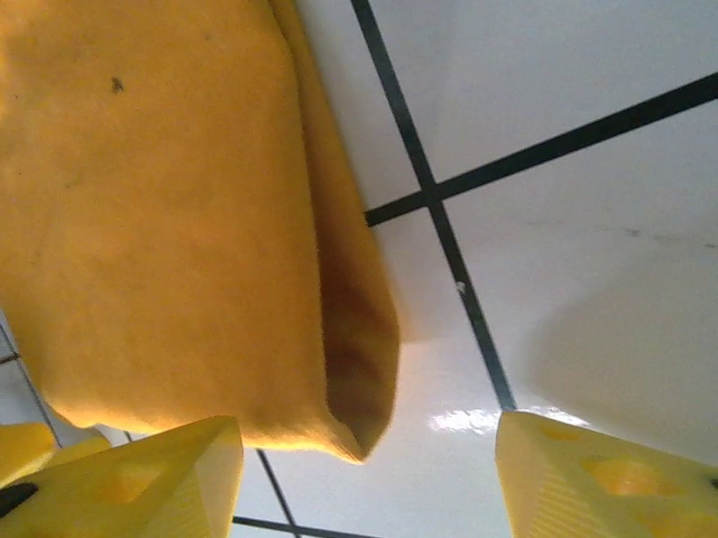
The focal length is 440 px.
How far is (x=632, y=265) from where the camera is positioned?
8.2cm

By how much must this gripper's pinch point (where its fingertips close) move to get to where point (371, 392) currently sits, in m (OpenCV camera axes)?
(0.001, -0.003, 0.023)

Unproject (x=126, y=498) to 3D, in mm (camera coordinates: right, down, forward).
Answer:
(-38, 37, 72)

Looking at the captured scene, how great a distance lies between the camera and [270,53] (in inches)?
3.88

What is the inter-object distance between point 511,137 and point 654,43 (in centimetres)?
2.6

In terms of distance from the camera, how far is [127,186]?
135mm

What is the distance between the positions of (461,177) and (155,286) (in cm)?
9.9

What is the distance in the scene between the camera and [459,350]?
0.11 metres

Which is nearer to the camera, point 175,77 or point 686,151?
point 686,151

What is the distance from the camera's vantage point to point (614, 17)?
0.239 ft

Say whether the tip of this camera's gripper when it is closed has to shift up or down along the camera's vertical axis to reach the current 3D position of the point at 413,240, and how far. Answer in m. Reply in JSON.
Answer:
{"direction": "up", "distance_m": 0.042}

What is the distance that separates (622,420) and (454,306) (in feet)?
0.14

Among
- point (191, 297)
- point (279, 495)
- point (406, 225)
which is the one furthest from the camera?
point (279, 495)

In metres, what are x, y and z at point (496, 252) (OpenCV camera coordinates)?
(0.030, -0.005, 0.095)

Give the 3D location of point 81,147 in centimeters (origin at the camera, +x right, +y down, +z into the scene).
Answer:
(-9.0, -4.1, 14.3)

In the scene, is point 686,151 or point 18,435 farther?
point 18,435

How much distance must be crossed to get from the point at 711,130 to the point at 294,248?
0.08 m

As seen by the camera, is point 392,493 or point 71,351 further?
point 71,351

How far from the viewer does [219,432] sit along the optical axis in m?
0.08

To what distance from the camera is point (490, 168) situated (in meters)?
0.09

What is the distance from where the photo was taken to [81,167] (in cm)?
14.6

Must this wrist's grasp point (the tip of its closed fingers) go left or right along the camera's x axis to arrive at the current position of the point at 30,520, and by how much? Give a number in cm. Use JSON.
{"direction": "left", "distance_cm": 4.5}

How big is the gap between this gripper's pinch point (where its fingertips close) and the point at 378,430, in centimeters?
2.1

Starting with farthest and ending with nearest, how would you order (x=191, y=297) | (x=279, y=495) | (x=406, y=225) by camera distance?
1. (x=279, y=495)
2. (x=191, y=297)
3. (x=406, y=225)

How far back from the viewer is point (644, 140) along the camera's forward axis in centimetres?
7.6

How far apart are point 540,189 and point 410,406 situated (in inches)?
2.60
